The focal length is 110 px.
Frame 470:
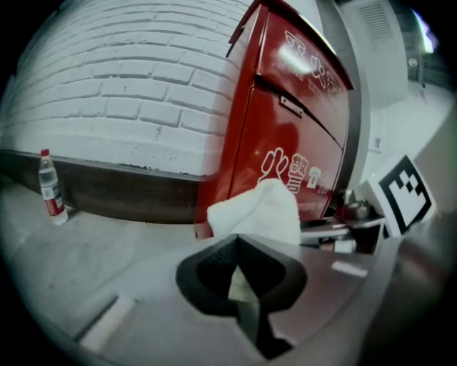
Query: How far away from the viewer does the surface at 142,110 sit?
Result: Approximately 21.6 centimeters
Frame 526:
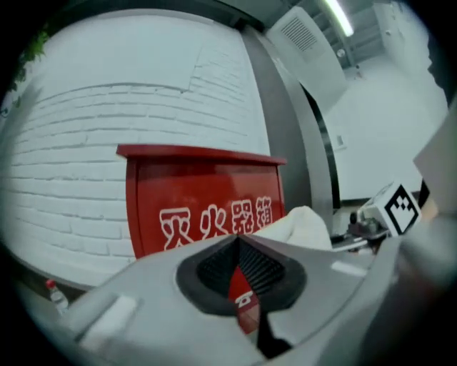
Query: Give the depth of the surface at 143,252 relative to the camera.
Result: Approximately 11.2 centimeters
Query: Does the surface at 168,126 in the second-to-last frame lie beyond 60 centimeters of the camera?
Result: No
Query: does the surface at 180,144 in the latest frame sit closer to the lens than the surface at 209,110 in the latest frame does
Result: Yes
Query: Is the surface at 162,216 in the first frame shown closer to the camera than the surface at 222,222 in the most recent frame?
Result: No
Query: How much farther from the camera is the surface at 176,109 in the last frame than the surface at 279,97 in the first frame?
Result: 28.8 centimeters
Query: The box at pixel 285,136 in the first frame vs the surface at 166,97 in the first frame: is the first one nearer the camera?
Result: Yes
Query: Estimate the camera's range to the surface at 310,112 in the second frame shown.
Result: Approximately 60.6 centimeters
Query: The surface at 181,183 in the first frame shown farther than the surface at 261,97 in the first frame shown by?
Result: Approximately 17.6 centimeters
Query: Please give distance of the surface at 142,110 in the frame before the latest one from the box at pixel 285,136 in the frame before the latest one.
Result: Approximately 36.2 centimeters
